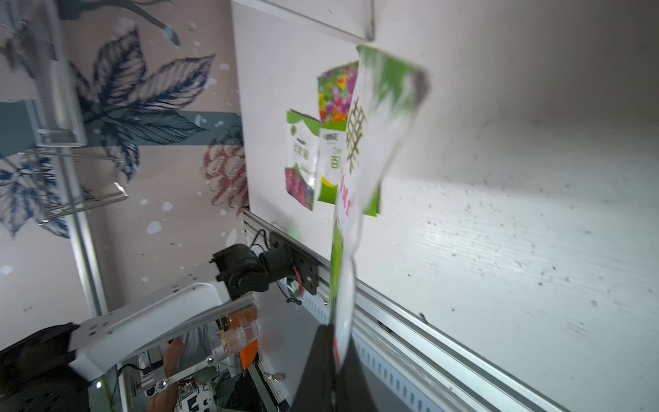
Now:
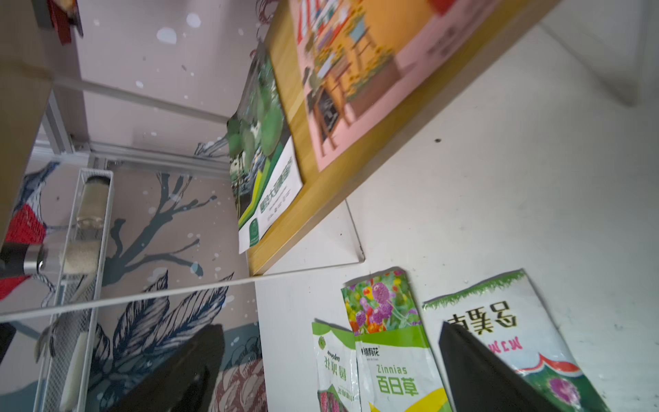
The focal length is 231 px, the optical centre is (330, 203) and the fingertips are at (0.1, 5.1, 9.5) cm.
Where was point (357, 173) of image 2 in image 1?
out of view
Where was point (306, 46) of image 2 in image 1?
out of view
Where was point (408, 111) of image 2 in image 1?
out of view
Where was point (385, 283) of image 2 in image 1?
[360, 71]
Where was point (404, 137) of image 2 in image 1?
out of view
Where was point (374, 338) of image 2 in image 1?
[337, 126]
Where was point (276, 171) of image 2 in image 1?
out of view
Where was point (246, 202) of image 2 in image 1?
out of view
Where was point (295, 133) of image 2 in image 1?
out of view
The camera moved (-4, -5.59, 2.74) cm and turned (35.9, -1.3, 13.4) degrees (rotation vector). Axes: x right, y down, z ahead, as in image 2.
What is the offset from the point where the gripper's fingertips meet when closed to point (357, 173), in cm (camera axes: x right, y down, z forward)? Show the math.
Same point in image 1: out of view, so can't triangulate
Estimated depth ≈ 12.3 cm
Right of the camera = (x - centre x) · depth / focal length = (357 - 330) · 12.3 / 231 = 1.4 cm
Down from the camera = (y - centre y) · depth / focal length = (173 - 203) · 12.3 / 231 = -1.6 cm
From the fingertips = (right, down, depth) - fingertips = (1.4, -1.6, 12.3) - (0.1, 5.1, 9.5) = (1.3, -6.7, 2.8) cm
Between the fingers? no
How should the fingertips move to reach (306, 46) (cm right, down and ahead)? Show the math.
Same point in image 1: out of view, so can't triangulate
Estimated depth ≈ 16.8 cm
Right of the camera ≈ -1.8 cm
Down from the camera ≈ -10.7 cm
From the fingertips = (right, down, depth) - fingertips = (-1.8, -10.7, 16.8) - (0.1, 5.1, 9.5) = (-1.9, -15.8, 7.3) cm
Between the fingers? no
